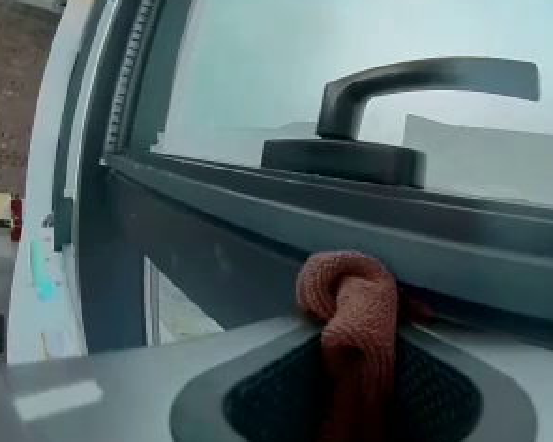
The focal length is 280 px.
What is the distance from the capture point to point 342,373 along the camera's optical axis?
0.088 meters

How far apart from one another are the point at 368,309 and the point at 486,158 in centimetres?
11.0

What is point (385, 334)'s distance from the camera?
0.080 meters

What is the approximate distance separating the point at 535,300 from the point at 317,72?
0.711ft

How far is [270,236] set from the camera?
0.131 m

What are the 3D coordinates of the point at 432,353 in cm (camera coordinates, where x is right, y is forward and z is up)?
(3.9, 6.5, -3.7)

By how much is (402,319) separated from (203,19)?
0.490m

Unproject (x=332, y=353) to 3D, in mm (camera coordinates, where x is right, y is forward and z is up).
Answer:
(16, 87, -42)

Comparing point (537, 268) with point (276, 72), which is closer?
point (537, 268)

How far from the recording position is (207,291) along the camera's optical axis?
209 mm

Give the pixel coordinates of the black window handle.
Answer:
[415,75]

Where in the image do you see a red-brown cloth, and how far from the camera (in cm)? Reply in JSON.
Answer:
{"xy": [347, 364], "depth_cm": 8.6}

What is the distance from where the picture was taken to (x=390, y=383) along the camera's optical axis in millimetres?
83

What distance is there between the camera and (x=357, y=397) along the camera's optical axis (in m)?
0.087

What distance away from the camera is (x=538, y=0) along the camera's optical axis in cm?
8.3

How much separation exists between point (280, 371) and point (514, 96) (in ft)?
0.419

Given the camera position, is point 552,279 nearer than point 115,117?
Yes

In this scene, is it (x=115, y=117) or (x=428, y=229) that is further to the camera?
(x=115, y=117)

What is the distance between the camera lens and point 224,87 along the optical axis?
32.3 centimetres
